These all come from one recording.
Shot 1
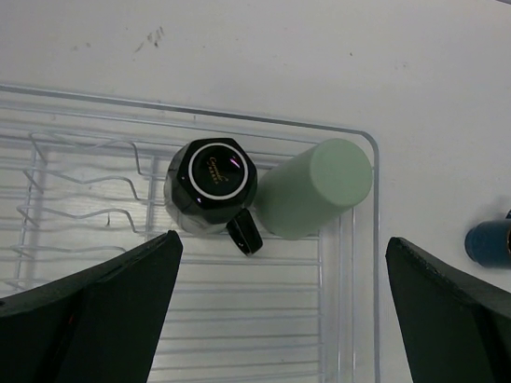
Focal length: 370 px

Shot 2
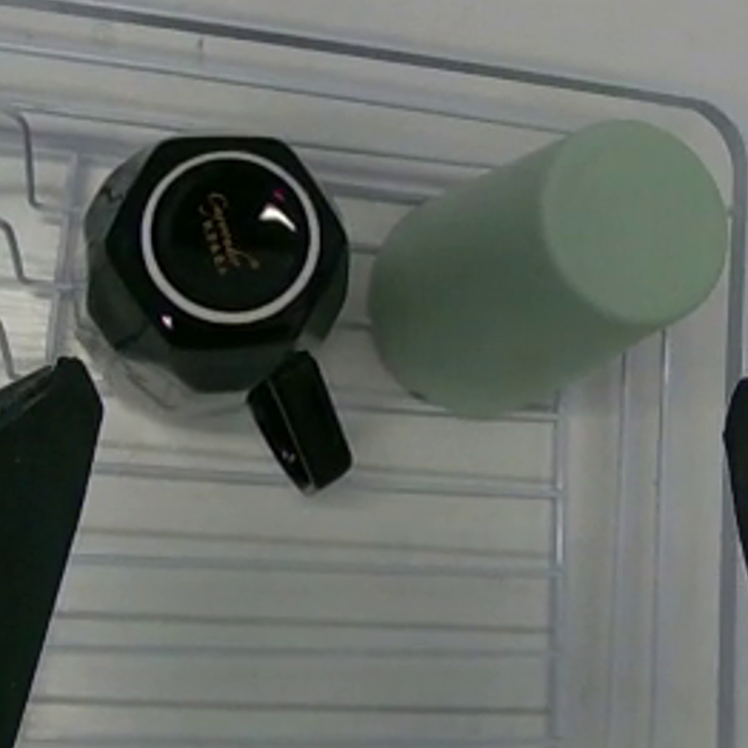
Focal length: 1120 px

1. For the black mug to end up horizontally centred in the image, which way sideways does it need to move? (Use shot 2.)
Right
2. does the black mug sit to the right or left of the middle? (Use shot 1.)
Right
